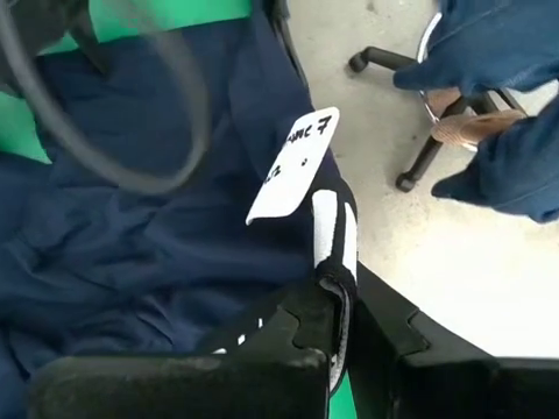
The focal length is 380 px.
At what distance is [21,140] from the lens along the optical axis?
284 millimetres

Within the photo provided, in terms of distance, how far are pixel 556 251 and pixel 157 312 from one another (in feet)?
4.686

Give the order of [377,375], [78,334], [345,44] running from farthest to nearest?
[345,44]
[78,334]
[377,375]

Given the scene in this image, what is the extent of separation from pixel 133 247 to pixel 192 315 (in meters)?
0.071

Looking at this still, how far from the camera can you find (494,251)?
1.225 metres

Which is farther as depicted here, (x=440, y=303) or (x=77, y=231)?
(x=440, y=303)

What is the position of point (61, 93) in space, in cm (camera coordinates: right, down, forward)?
(-16.5, -8.8, 28.8)

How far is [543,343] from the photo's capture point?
124.9cm

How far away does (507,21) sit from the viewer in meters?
0.504

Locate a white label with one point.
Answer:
[292, 163]

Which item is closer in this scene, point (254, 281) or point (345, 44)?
point (254, 281)

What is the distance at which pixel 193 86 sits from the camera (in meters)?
0.297

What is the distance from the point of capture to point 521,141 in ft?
1.964

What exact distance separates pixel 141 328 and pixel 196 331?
1.85 inches

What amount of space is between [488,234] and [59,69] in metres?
1.283

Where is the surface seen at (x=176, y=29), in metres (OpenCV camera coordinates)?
(-0.081, -0.141, 0.298)

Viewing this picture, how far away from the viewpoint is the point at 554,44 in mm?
509

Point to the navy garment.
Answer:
(334, 238)

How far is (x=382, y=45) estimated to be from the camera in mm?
1193
